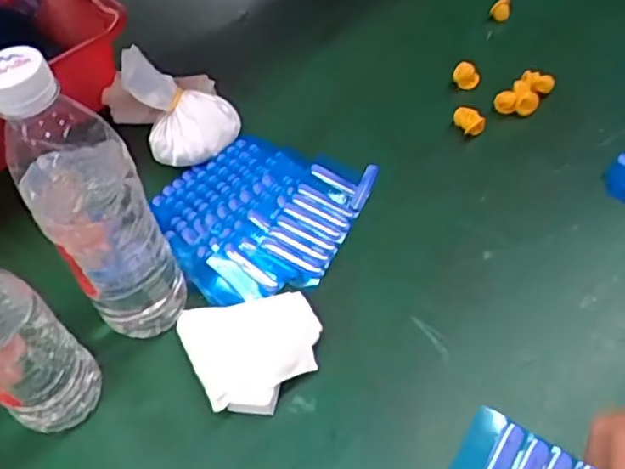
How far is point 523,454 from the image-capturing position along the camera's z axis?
0.952 feet

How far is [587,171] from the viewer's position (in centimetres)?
52.5

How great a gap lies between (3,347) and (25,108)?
0.137m

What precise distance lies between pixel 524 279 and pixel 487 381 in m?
0.089

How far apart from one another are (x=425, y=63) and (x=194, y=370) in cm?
37.8

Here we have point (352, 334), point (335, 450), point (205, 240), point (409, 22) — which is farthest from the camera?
point (409, 22)

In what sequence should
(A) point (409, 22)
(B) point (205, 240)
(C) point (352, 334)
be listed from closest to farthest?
(C) point (352, 334)
(B) point (205, 240)
(A) point (409, 22)

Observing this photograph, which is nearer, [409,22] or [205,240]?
[205,240]

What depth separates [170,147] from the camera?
53.3 centimetres

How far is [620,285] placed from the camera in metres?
0.462

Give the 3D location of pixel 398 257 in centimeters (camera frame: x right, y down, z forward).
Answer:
(6.4, 1.7, 47.7)

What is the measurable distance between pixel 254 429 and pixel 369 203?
201 millimetres

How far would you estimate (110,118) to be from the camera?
0.596 metres

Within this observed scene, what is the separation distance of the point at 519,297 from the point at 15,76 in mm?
350

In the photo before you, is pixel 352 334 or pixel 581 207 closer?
pixel 352 334

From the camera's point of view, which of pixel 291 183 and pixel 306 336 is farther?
pixel 291 183

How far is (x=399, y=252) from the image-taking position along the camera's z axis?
47.9cm

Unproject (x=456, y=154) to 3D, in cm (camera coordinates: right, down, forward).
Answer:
(12.3, -6.9, 54.6)

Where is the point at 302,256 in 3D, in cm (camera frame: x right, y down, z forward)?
(-0.8, 1.7, 49.9)

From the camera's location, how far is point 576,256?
48.1 cm

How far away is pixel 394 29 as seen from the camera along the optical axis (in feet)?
2.126

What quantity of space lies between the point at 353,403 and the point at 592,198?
25.9 cm

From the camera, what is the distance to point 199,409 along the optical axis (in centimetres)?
41.9
